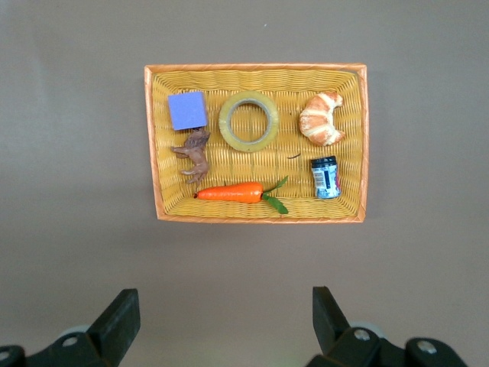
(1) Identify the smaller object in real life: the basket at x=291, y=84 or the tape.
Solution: tape
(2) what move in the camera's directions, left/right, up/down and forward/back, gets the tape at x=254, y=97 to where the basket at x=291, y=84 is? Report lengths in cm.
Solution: right 7.1, then up 2.5, then forward 0.2
